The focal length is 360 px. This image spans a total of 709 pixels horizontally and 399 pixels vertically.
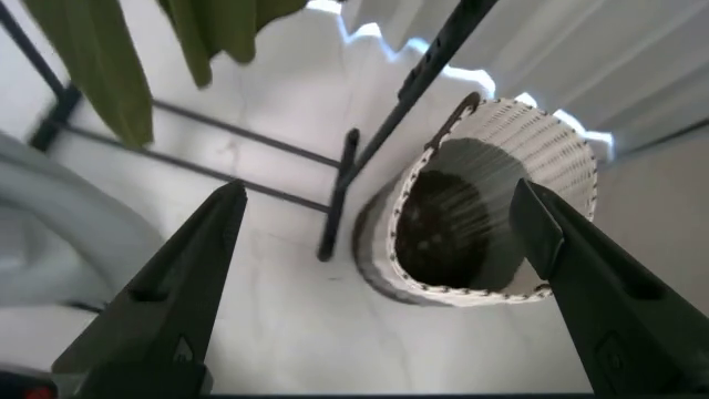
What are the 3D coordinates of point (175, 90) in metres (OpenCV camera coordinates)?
(-0.485, -0.296, 0.987)

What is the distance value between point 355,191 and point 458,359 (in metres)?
0.54

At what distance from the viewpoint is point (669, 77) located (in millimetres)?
1088

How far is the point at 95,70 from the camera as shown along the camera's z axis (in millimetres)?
450

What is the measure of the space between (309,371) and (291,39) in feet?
3.22

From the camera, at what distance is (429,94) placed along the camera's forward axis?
1246mm

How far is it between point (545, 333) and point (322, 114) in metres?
0.94

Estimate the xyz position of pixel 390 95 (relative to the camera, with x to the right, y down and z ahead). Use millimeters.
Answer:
(129, -339, 1199)

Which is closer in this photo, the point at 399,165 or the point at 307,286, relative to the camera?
the point at 307,286

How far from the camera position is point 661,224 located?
41.39 inches

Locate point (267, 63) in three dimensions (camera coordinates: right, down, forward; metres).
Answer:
(-0.259, -0.412, 1.104)

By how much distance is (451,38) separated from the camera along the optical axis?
48.5cm

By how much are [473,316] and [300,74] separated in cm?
88.9

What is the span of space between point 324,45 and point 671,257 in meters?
1.22

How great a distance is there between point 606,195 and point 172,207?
138.0 centimetres

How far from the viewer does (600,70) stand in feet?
3.66

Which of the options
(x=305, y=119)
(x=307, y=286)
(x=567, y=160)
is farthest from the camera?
(x=305, y=119)

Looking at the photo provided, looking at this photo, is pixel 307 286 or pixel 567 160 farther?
pixel 307 286

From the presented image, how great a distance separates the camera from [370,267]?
73.8 centimetres

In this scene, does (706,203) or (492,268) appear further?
(706,203)

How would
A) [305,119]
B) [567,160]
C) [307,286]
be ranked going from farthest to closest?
[305,119], [307,286], [567,160]

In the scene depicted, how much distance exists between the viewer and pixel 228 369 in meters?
0.80

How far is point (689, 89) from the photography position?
1.11 metres
